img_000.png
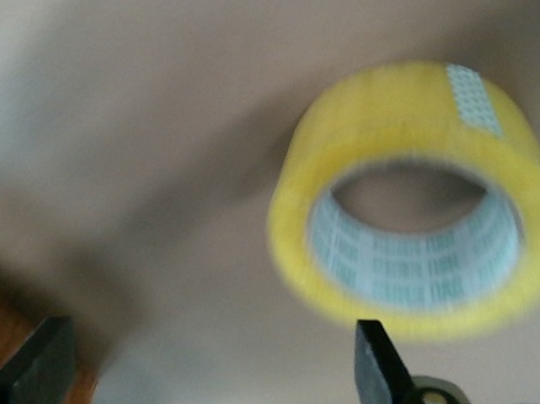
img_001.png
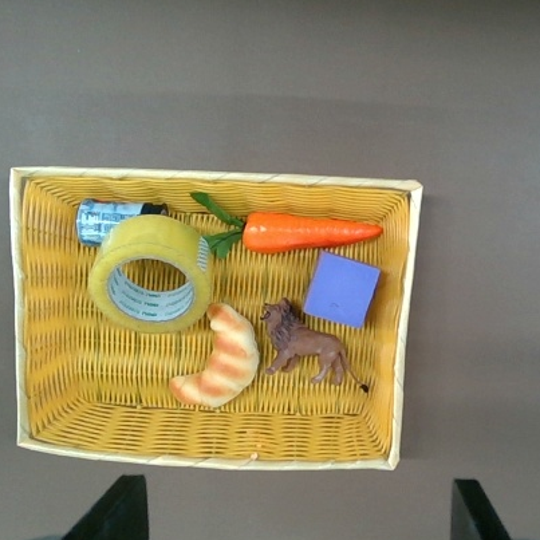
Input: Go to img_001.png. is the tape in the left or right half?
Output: left
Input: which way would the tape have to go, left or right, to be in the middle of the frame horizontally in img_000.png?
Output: left
